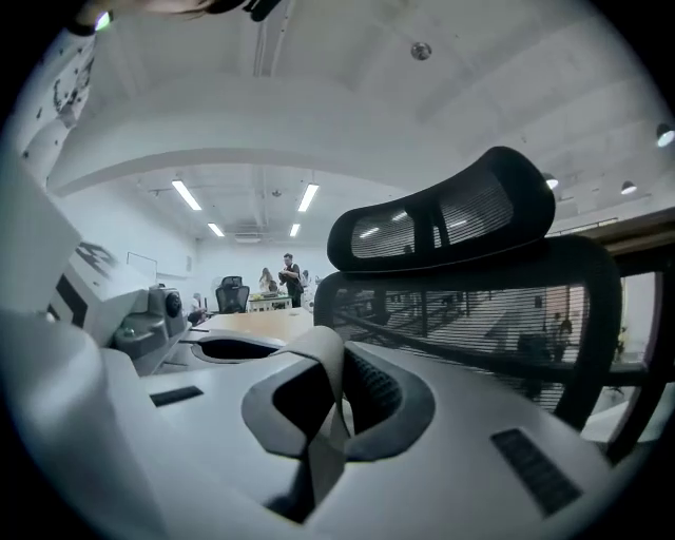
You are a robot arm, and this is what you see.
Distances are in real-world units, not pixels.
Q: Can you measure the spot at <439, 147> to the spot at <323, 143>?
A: 2341 millimetres
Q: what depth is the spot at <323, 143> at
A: 1408 millimetres
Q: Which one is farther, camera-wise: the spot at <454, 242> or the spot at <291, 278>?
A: the spot at <291, 278>
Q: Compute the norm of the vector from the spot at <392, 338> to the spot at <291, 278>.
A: 3473 millimetres
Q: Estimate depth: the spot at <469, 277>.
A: 176 millimetres
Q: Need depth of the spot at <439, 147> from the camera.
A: 2271 millimetres
